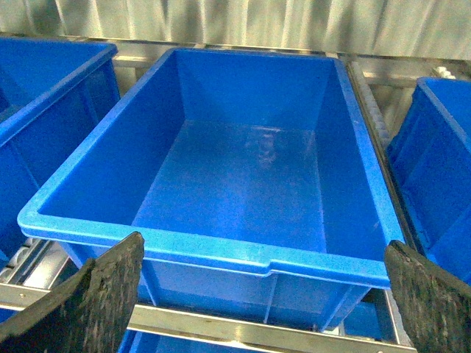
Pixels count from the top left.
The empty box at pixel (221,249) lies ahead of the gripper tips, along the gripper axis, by 102 mm.
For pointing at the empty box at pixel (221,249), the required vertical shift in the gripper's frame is down.
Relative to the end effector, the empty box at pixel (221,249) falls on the left.
